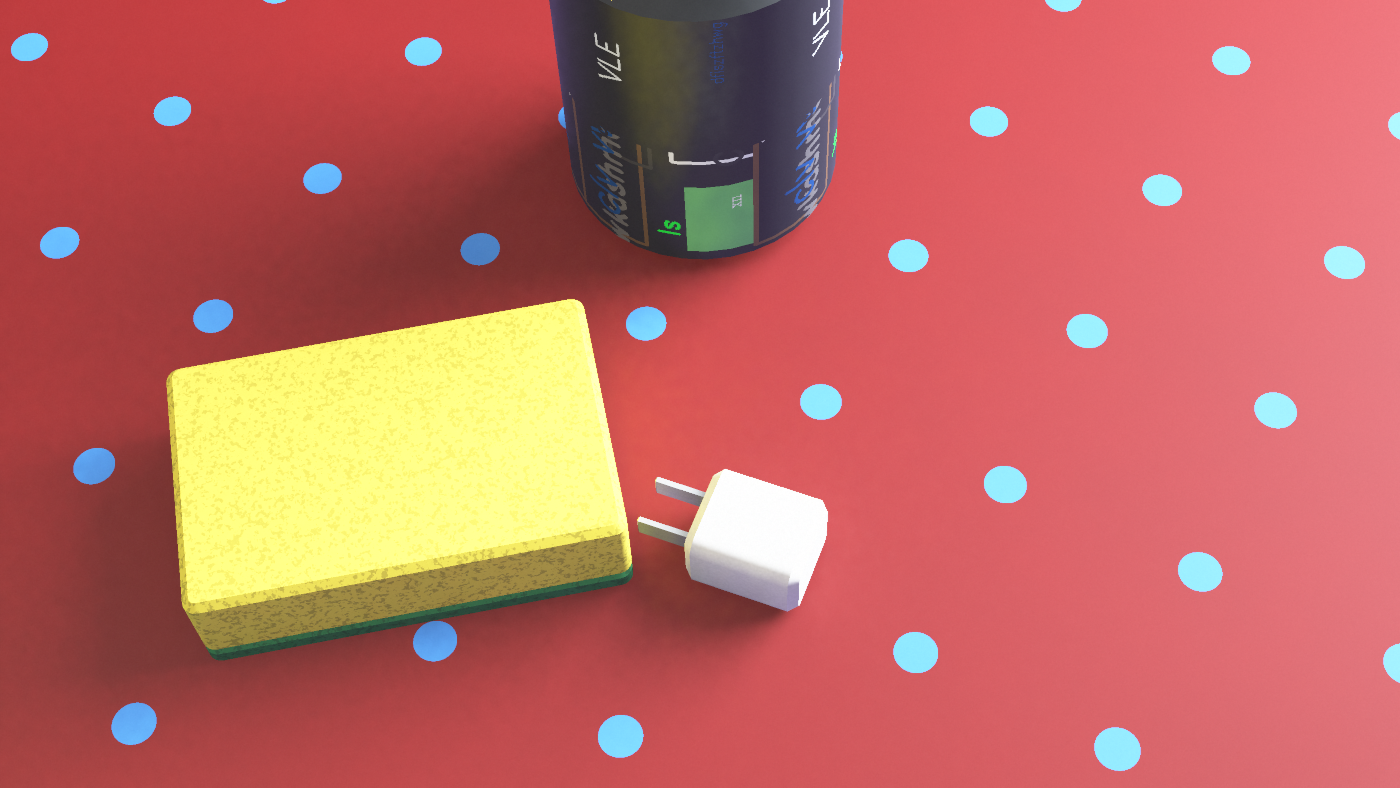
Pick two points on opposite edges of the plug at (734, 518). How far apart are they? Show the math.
Real span: about 3.0 cm
Endpoints: (712, 585), (749, 477)
Span in pixels = sqrt((749 - 712)^2 + (585 - 477)^2) = 114 px
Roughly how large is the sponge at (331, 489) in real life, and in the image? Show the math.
Real span: about 11.2 cm
Endpoints: (176, 519), (609, 438)
Span in pixels = sqrt((609 - 176)^2 + (519 - 438)^2) = 441 px
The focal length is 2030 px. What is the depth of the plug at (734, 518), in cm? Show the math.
Distance = focal length * real span / span in pixels = 2030 * 3.0 / 114 = 53.4 cm
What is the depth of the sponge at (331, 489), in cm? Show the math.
Distance = focal length * real span / span in pixels = 2030 * 11.2 / 441 = 51.6 cm
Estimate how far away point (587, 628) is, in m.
0.533
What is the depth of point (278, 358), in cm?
54.1
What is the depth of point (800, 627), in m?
0.531
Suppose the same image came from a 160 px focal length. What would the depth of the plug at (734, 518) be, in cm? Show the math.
Distance = focal length * real span / span in pixels = 160 * 3.0 / 114 = 4.2 cm
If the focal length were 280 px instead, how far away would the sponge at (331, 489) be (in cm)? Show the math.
Distance = focal length * real span / span in pixels = 280 * 11.2 / 441 = 7.1 cm
